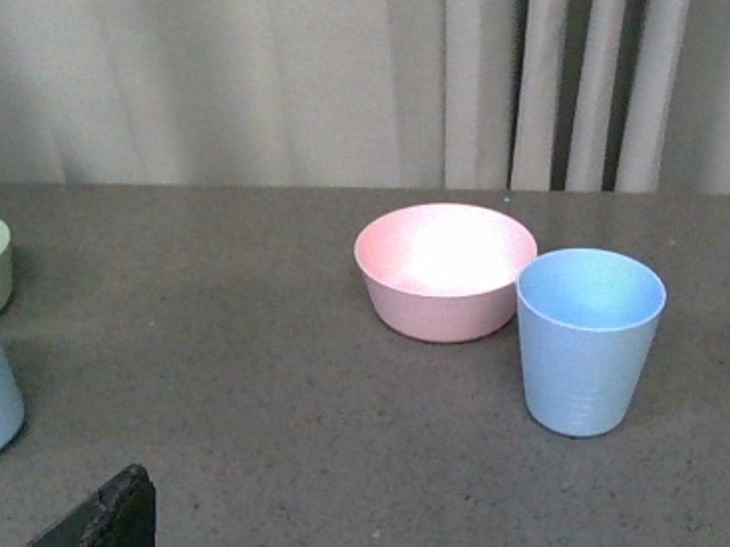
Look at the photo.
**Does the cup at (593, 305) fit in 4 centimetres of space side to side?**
No.

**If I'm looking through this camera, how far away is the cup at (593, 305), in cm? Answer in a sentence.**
Its depth is about 45.1 centimetres.

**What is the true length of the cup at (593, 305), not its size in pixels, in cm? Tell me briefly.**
Somewhere around 10.3 centimetres.

